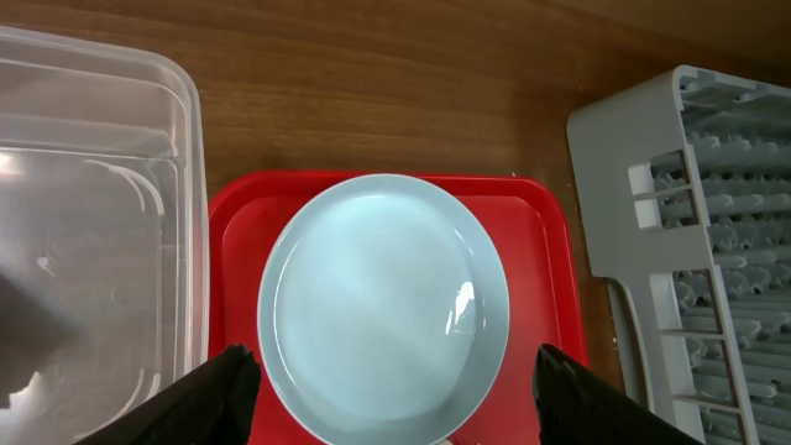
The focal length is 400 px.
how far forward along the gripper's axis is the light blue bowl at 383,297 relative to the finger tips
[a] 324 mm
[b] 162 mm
[b] 162 mm
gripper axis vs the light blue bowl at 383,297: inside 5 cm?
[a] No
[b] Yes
[a] No
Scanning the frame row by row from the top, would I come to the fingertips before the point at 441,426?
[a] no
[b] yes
[b] yes
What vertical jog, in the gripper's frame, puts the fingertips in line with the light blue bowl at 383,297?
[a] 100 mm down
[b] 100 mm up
[a] 100 mm down
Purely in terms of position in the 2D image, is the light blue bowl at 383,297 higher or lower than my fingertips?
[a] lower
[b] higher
[b] higher
